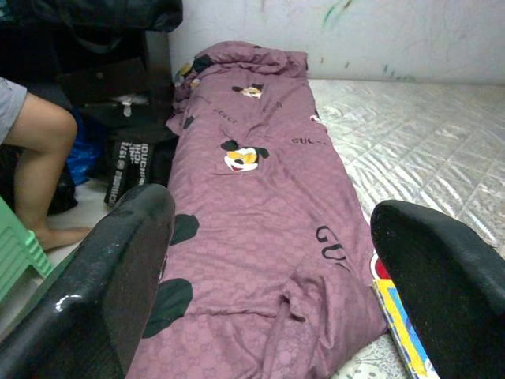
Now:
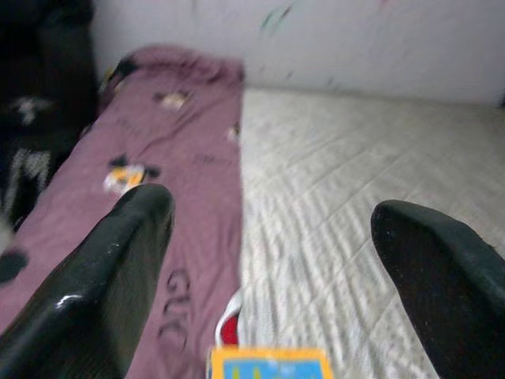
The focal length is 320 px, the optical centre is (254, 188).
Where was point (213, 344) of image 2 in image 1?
[373, 277]
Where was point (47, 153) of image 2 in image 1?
[145, 144]
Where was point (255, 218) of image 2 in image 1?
[361, 187]
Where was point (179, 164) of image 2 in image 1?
[281, 146]
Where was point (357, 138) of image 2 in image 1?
[425, 119]
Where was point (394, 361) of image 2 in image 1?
out of view
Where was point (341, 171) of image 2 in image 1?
[421, 148]
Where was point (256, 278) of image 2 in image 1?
hidden
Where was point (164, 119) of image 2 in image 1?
[251, 108]
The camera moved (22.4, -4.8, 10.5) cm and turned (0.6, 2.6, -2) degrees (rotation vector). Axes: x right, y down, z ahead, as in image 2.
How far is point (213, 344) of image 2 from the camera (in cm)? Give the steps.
In image 1: (373, 277)
Lens distortion: small
Without the rotation = (373, 277) rotated by (-0.6, -2.6, 2) degrees = (354, 283)
Disparity in x = 354 - 213 = 141 px
Pixels from centre = 354 - 254 = 100 px
Depth = (focal length * move right - pixels from centre * move ahead) / disparity = (320 * 22.4 - 100 * 10.5) / 141 = (7168 - 1050) / 141 = 6118 / 141 = 43.4 cm
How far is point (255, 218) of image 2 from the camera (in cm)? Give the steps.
In image 1: (361, 187)
Lens distortion: small
Without the rotation = (361, 187) rotated by (-0.6, -2.6, 2) degrees = (345, 194)
Disparity in x = 345 - 255 = 90 px
Pixels from centre = 345 - 254 = 91 px
Depth = (focal length * move right - pixels from centre * move ahead) / disparity = (320 * 22.4 - 91 * 10.5) / 90 = (7168 - 955.5) / 90 = 6212.5 / 90 = 69.0 cm
